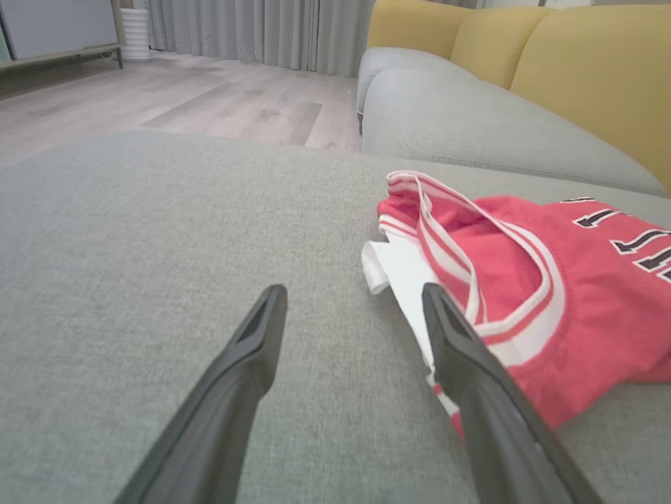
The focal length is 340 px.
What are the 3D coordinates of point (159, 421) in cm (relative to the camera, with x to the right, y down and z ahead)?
(-7.3, 7.1, 14.1)

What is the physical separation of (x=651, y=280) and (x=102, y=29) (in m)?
2.931

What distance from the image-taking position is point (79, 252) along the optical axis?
0.218 metres

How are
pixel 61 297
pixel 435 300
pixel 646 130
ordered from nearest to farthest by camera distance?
1. pixel 435 300
2. pixel 61 297
3. pixel 646 130

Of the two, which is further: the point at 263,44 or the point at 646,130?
the point at 263,44

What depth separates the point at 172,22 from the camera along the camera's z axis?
3.167 metres

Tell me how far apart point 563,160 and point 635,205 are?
27.8 centimetres

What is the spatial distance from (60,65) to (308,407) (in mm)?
3116

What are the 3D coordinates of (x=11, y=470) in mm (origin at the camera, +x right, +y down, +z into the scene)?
(-122, 82, 123)

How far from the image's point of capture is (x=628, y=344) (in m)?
0.150

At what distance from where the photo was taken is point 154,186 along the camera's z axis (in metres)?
0.296

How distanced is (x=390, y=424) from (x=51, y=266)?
0.214m

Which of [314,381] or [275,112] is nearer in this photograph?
[314,381]

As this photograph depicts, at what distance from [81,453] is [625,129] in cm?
112.3

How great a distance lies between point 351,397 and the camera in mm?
154

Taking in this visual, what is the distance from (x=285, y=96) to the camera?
2.301 m

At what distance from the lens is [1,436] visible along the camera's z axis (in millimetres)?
131

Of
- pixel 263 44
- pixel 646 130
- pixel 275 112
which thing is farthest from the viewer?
pixel 263 44

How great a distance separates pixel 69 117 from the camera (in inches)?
59.12

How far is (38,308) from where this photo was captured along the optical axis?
18.0 cm

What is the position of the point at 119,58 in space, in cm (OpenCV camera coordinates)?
(-149.5, -134.4, 243.4)

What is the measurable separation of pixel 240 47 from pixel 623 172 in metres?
3.467

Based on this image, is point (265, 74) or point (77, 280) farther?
point (265, 74)
